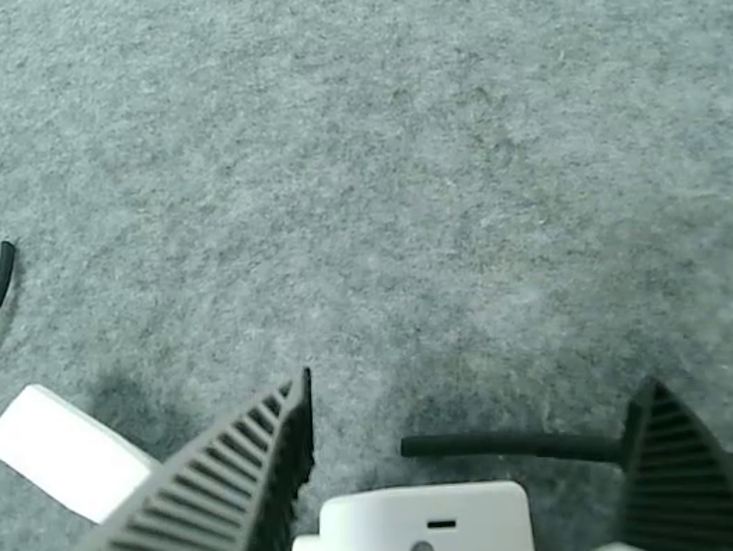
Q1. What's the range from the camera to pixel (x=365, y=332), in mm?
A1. ~198 millimeters.

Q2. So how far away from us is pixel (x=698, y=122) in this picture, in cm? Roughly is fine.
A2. ~20 centimeters.

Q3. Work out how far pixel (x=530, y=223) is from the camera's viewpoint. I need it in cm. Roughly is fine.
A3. ~20 centimeters.

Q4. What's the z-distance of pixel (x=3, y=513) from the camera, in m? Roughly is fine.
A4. ~0.20 meters.

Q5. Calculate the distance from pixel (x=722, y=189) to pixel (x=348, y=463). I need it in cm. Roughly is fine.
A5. ~14 centimeters.

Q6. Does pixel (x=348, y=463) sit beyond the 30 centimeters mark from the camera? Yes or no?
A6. No.

